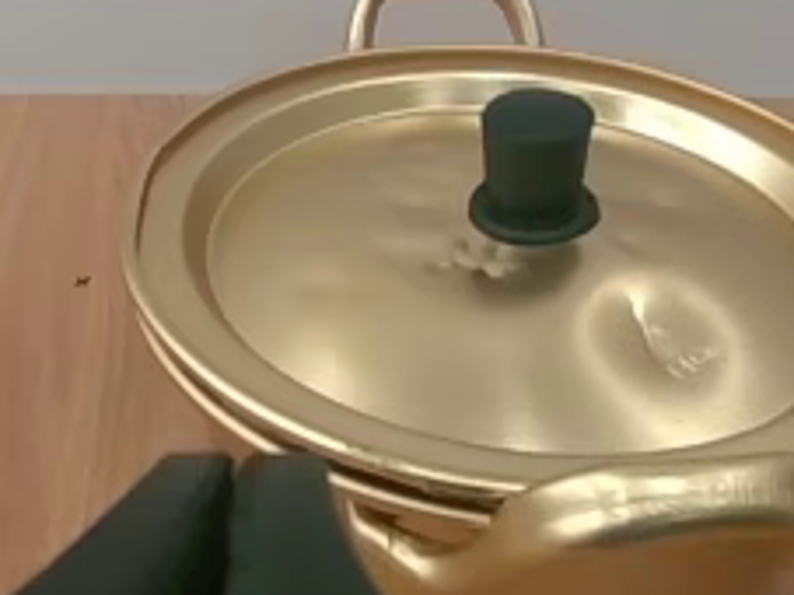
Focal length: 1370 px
<question>To move the black knob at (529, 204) toward the frame edge it is already nearest, should the wrist yaw right or left? Format: JSON</question>
<answer>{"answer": "left"}</answer>
<question>Moving the black knob the least distance sideways to touch a side border, which border, right or left, would it touch? Format: JSON</question>
<answer>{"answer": "right"}</answer>
